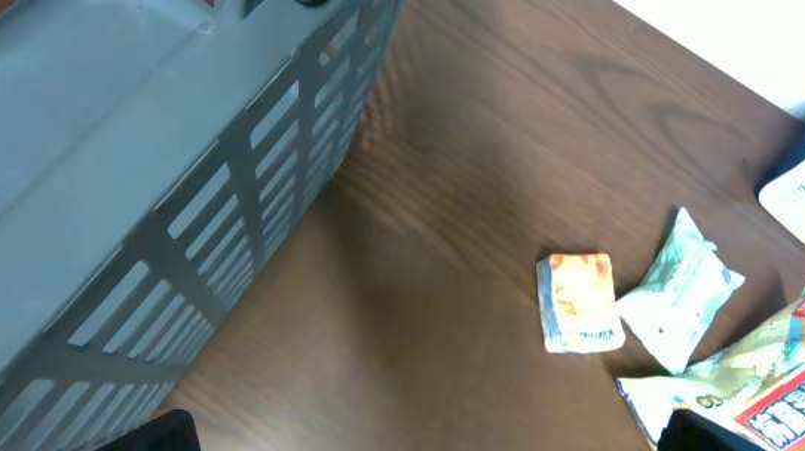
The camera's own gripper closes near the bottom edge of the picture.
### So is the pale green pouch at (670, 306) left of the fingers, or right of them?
right

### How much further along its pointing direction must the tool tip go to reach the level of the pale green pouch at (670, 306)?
about 25.1 cm

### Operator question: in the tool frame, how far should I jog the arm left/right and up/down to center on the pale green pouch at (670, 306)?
right 19.0 cm, then down 11.8 cm

